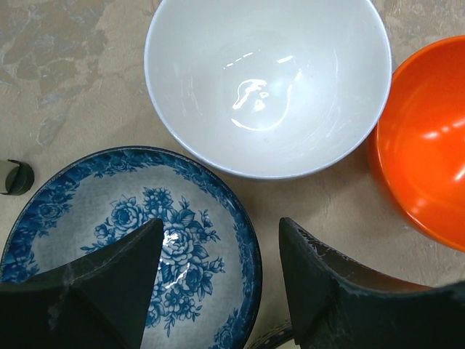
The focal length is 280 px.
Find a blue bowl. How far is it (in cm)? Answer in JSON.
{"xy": [138, 211], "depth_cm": 17.1}
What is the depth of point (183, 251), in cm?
17.3
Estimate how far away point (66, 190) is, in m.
0.139
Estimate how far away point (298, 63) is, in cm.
17.0
